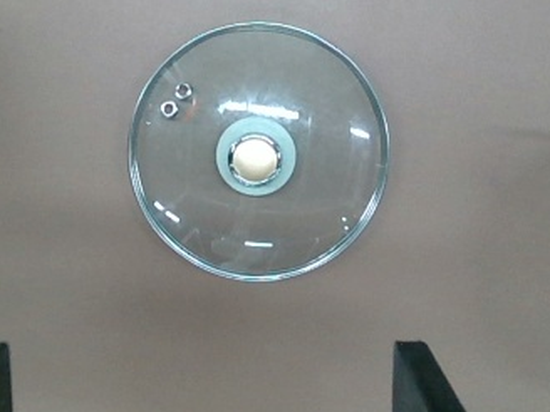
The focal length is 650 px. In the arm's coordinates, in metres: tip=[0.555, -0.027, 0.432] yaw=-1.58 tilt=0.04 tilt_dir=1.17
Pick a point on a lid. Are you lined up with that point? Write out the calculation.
Lid: pixel (260, 136)
Going straight down, the gripper lands at: (250, 144)
Gap right in the picture ≈ 0.009 m
Gap up in the picture ≈ 0.006 m
Picture right, in the arm's axes = (cos(yaw), sin(yaw)) = (cos(-1.58), sin(-1.58)) = (-0.009, -1.000)
Picture up, in the arm's axes = (-sin(yaw), cos(yaw)) = (1.000, -0.009)
Move = gap right * picture right + gap up * picture up = 0.009 * (-0.009, -1.000) + 0.006 * (1.000, -0.009) = (0.006, -0.009) m
New position = tip + move = (0.555, -0.027) + (0.006, -0.009) = (0.561, -0.036) m
Distance to move = sqrt(0.006^2 + (-0.009)^2) = 0.011 m
Lined up (within 0.02 m)? 0.011 < 0.02, so yes
